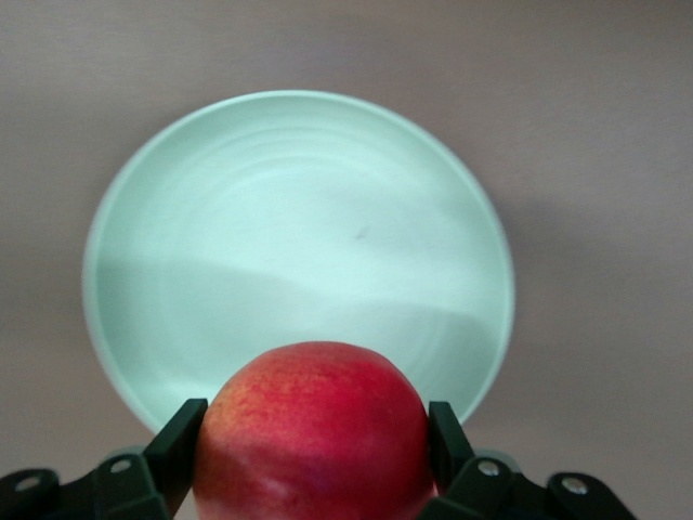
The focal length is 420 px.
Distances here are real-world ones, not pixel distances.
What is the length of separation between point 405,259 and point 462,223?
0.037 m

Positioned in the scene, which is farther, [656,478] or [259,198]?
[656,478]

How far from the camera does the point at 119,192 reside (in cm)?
21.2

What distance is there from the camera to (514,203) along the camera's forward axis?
0.758 feet

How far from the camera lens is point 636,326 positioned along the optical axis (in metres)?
0.251

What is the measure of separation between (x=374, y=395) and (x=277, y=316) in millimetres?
135

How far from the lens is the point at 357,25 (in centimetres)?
20.7

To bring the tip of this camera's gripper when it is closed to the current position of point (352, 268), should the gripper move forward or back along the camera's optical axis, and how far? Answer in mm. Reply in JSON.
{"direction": "forward", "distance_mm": 74}

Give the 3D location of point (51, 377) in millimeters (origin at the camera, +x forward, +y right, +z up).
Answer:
(266, -191, -74)

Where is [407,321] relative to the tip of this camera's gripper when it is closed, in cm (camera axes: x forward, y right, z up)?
(8.1, 4.5, 2.5)

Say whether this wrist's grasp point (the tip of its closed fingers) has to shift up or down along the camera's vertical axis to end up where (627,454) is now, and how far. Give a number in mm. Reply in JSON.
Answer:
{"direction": "down", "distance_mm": 69}

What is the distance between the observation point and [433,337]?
24.6 centimetres

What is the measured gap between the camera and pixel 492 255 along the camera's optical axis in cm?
22.2

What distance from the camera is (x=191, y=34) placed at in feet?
0.687

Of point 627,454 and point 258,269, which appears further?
point 627,454

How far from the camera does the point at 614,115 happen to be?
0.716 ft

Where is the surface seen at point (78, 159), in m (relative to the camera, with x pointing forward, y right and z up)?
(0.227, -0.148, 0.056)

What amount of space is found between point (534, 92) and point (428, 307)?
5.00 inches

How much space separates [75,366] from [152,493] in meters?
0.210

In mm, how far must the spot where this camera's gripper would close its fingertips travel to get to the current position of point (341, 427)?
55

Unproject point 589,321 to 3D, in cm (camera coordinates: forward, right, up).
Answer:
(25.1, 14.5, -3.6)

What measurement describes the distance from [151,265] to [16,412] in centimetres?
15.0

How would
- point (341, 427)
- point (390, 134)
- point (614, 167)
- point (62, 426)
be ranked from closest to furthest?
point (341, 427) → point (390, 134) → point (614, 167) → point (62, 426)

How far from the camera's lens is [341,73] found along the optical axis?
21.4cm

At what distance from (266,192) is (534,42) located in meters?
0.156

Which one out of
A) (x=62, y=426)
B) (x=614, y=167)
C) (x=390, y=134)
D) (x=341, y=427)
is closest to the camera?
(x=341, y=427)

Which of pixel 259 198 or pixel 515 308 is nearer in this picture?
pixel 259 198
